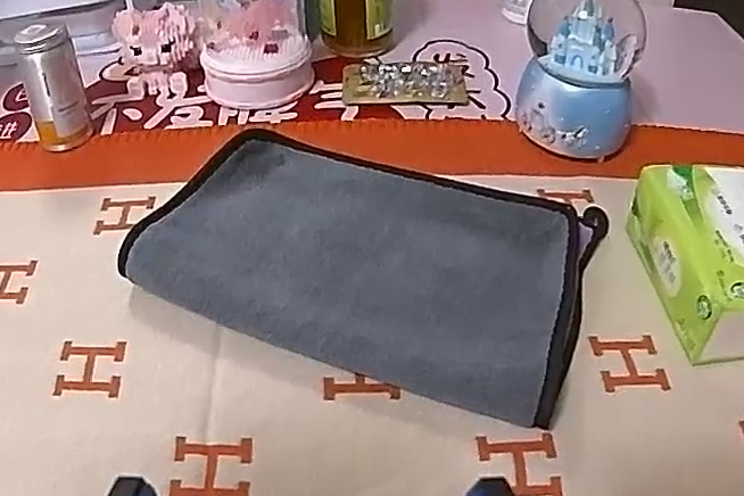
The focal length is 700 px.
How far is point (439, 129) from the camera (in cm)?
58.5
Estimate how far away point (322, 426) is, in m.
0.400
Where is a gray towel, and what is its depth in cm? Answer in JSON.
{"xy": [365, 290], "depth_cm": 45.4}
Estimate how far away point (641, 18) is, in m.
0.465
